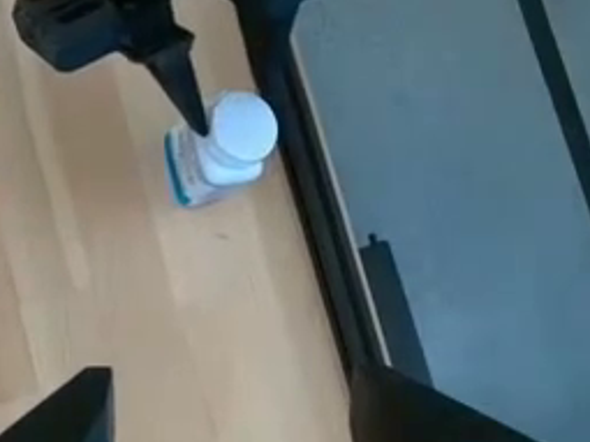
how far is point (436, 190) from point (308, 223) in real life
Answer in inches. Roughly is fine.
Measured point to point, point (308, 223) and point (436, 190) are 46 inches apart.
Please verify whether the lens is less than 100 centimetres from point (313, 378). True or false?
True
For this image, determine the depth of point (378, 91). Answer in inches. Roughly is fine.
The camera is separated from point (378, 91) by 63 inches.
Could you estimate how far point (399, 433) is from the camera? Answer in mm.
In camera coordinates, point (399, 433) has a depth of 91 millimetres.
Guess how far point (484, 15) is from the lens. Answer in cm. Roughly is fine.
Point (484, 15) appears at a camera distance of 180 centimetres.
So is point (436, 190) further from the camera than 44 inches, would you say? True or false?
True
